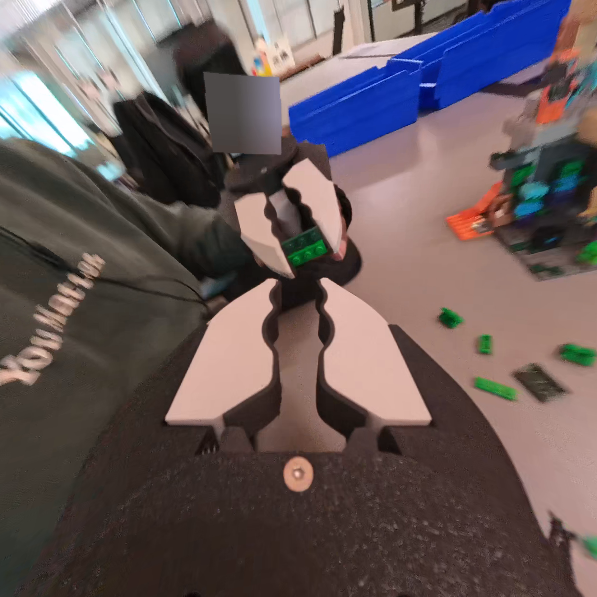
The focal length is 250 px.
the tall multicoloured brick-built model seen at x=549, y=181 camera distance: 10 inches
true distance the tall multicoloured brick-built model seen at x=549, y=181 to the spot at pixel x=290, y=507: 14 inches
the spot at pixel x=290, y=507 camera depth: 2 inches
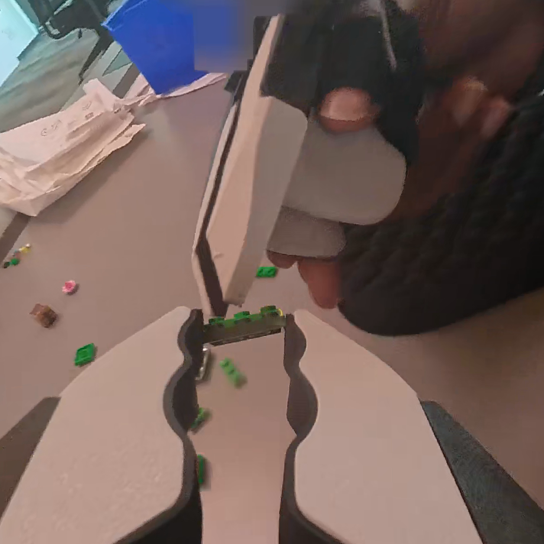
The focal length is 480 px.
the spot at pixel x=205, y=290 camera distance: 6 inches
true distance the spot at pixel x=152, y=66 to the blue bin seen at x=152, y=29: 2 inches
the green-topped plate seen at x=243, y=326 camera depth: 5 inches
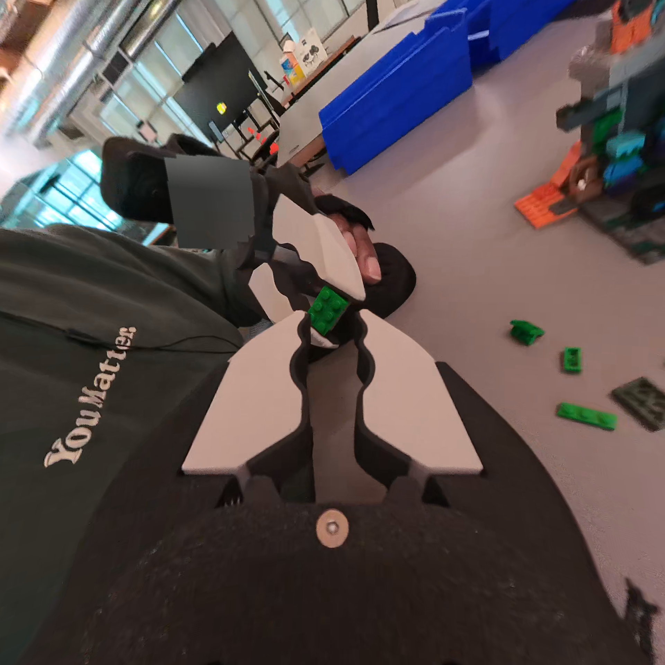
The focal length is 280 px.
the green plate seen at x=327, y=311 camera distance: 6 inches
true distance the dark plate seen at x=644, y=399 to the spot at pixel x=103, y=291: 16 inches
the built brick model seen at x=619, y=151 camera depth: 8 inches
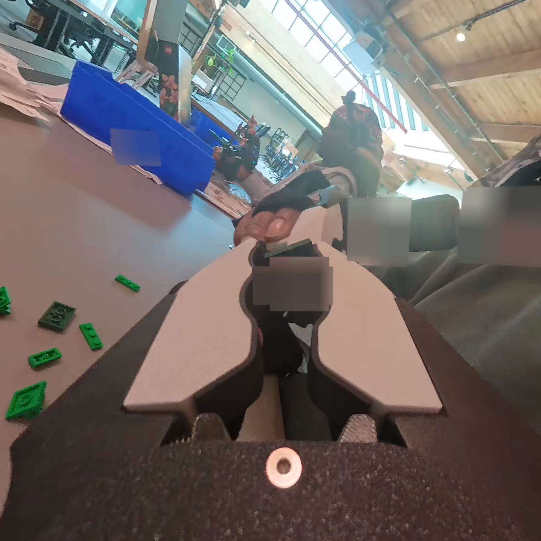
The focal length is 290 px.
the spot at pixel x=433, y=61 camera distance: 165 inches
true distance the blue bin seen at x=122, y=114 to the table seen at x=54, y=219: 14 inches
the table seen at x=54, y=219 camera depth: 13 inches
